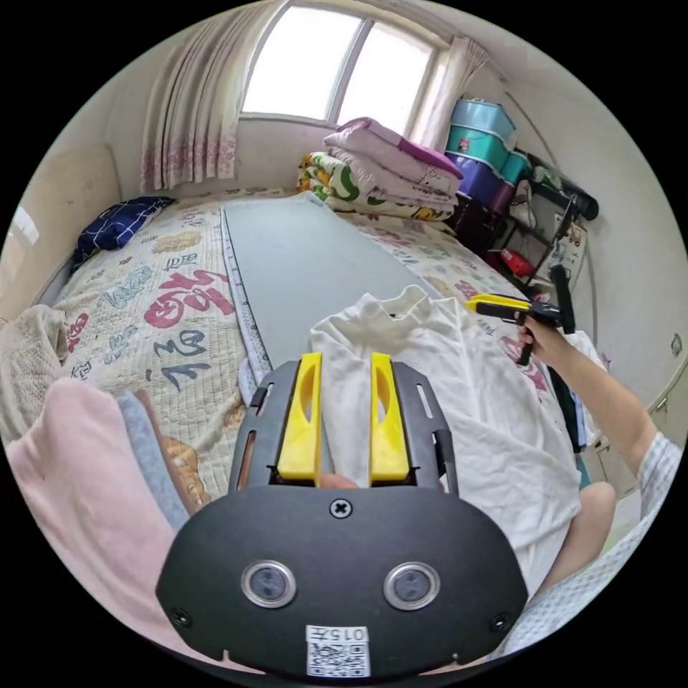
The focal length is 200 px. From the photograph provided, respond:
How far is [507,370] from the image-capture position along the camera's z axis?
45.4 cm

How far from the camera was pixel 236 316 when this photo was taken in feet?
1.321

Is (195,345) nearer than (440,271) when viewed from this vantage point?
Yes

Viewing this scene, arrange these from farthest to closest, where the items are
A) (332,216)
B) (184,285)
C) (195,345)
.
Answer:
(332,216)
(184,285)
(195,345)

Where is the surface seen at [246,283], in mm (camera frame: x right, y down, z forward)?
(-245, -167, 448)

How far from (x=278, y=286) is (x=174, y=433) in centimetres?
38.4

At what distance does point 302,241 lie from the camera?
659 millimetres

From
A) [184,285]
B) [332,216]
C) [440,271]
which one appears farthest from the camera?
[332,216]

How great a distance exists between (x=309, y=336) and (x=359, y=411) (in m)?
0.168

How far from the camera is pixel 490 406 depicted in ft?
1.203

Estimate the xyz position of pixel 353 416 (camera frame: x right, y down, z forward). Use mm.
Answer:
(11, 101, 302)

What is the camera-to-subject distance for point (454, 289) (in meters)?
0.726

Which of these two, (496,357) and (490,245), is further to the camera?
(490,245)

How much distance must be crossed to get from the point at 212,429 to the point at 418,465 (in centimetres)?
31.8

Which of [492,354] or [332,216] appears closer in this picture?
[492,354]

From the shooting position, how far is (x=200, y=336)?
1.142 feet

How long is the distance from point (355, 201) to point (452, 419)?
49.87 inches

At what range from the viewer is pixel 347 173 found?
2.886 ft

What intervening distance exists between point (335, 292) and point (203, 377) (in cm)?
35.2

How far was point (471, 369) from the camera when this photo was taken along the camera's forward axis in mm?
419

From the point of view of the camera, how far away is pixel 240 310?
0.402 meters

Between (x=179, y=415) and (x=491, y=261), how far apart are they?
2.751 metres

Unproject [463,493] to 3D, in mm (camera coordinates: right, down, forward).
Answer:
(192, 232, 249)
